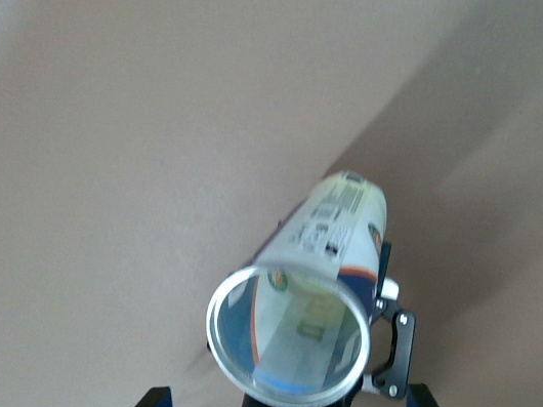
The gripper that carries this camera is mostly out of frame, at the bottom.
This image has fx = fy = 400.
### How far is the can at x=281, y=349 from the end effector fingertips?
Approximately 50 millimeters

